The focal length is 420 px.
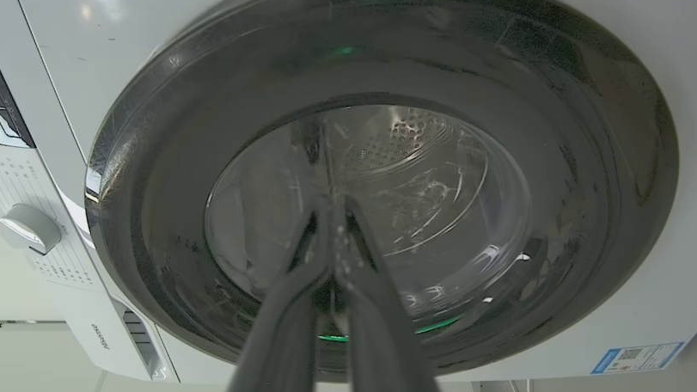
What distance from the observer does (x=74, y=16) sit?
286 millimetres

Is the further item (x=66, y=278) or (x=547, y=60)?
(x=66, y=278)

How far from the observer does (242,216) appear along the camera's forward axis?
42.2 cm

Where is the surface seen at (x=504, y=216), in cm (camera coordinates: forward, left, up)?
(43.0, -15.4, -2.0)

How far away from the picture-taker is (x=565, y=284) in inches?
17.40

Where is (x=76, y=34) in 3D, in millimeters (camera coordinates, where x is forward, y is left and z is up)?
(294, 199, 118)

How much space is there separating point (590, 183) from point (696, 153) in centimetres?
14.0

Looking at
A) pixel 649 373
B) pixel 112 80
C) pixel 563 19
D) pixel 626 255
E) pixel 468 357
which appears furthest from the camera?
pixel 649 373

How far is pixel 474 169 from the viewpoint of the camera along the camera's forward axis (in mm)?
430

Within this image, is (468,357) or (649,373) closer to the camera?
(468,357)

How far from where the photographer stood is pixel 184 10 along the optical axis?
28.6cm

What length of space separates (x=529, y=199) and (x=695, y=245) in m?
0.255

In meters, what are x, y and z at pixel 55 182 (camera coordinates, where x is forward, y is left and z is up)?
(0.382, 0.276, 0.012)

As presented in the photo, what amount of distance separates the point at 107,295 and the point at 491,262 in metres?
0.437

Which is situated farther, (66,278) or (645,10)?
(66,278)

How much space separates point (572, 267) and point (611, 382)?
594mm

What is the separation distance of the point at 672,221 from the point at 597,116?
0.235 m

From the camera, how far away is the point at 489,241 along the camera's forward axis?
45.9 cm

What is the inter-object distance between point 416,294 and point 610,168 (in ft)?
0.839

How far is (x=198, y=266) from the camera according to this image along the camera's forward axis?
41.9 centimetres

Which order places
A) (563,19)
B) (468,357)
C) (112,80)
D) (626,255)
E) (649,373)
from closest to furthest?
(563,19) → (112,80) → (626,255) → (468,357) → (649,373)

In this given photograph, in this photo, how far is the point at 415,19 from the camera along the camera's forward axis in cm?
25.1

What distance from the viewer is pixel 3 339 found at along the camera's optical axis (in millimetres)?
1318
